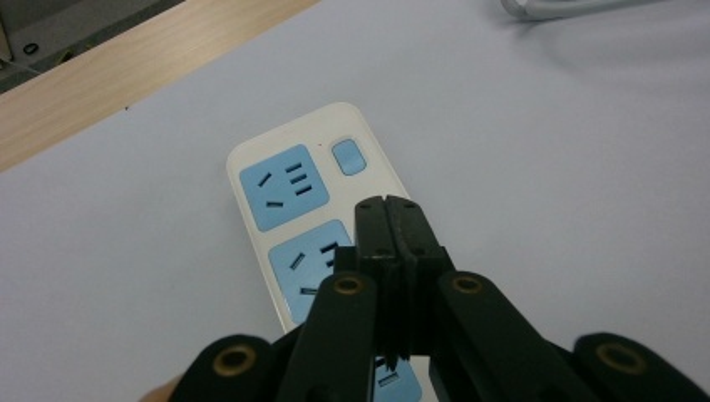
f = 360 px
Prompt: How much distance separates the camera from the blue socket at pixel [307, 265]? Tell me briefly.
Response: Around 5.9 in.

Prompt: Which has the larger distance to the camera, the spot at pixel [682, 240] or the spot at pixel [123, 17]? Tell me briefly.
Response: The spot at pixel [123, 17] is farther.

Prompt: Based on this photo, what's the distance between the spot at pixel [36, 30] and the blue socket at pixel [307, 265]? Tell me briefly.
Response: It's about 70.7 in.

